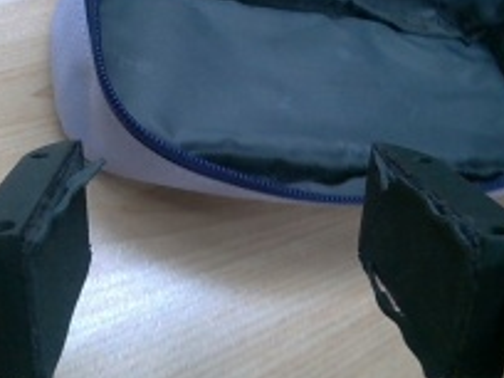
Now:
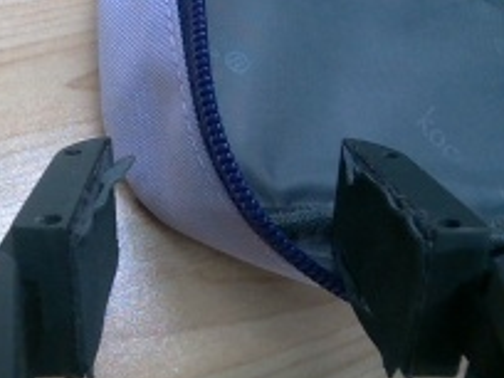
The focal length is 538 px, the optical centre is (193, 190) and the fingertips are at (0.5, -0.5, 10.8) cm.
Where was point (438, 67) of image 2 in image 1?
[297, 70]
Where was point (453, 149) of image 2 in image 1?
[307, 121]
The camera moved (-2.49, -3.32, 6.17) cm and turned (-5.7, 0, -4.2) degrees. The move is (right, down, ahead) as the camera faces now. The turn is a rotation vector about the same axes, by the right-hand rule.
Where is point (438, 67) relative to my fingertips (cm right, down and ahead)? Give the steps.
Match in image 1: (297, 70)
Lens distortion: small
With the camera's turn undone = (297, 70) rotated by (5.7, 0, 4.2) degrees = (311, 21)
Disparity in x = 311 - 438 = -127 px
Pixels from centre = 311 - 193 = 118 px
Depth = (focal length · move right - pixels from centre · move ahead) / disparity = (538 · (-2.49) - 118 · 6.17) / (-127) = (-1339.62 - 728.06) / (-127) = -2067.68 / (-127) = 16.3 cm
Right of the camera = (x - centre x) · depth / focal length = (438 - 193) · 16.3 / 538 = 7.4 cm
Down from the camera = (y - centre y) · depth / focal length = (67 - 190) · 16.3 / 538 = -3.7 cm
From the fingertips = (right, down, depth) - fingertips = (7.4, -3.7, 16.3) - (0.5, -0.5, 10.8) = (6.9, -3.2, 5.5) cm
Would the fingertips close on that exact spot? no
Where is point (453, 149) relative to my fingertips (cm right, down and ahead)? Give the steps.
Match in image 1: (307, 121)
Lens distortion: small
With the camera's turn undone = (307, 121) rotated by (5.7, 0, 4.2) degrees = (316, 75)
Disparity in x = 316 - 453 = -137 px
Pixels from centre = 316 - 193 = 123 px
Depth = (focal length · move right - pixels from centre · move ahead) / disparity = (538 · (-2.49) - 123 · 6.17) / (-137) = (-1339.62 - 758.91) / (-137) = -2098.53 / (-137) = 15.3 cm
Right of the camera = (x - centre x) · depth / focal length = (453 - 193) · 15.3 / 538 = 7.4 cm
Down from the camera = (y - centre y) · depth / focal length = (149 - 190) · 15.3 / 538 = -1.2 cm
From the fingertips = (right, down, depth) - fingertips = (7.4, -1.2, 15.3) - (0.5, -0.5, 10.8) = (6.9, -0.7, 4.5) cm
Would the fingertips close on that exact spot? no
